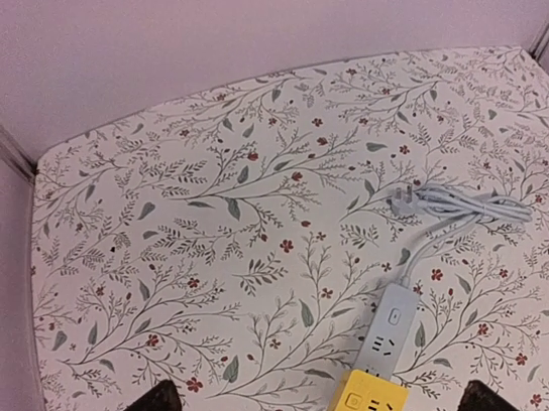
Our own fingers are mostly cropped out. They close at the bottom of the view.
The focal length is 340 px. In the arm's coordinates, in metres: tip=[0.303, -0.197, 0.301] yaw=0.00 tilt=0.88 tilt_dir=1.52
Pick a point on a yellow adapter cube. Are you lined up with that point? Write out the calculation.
Yellow adapter cube: pixel (366, 405)
Spot straight below the gripper: (303, 386)
Error right in the picture ≈ 0.055 m
Error up in the picture ≈ -0.017 m
Picture right, in the arm's axes = (cos(yaw), sin(yaw)) = (cos(0.00), sin(0.00)) = (1.000, 0.000)
Picture up, in the arm's axes = (-sin(yaw), cos(yaw)) = (0.000, 1.000)
Move = error right * picture right + error up * picture up = 0.055 * (1.000, 0.000) + (-0.017) * (0.000, 1.000) = (0.055, -0.017) m
Goal = tip + move = (0.303, -0.197) + (0.055, -0.017) = (0.358, -0.214) m
Distance to move = sqrt(0.055^2 + (-0.017)^2) = 0.058 m
Lined up (within 0.02 m)? 0.058 >= 0.02, so no
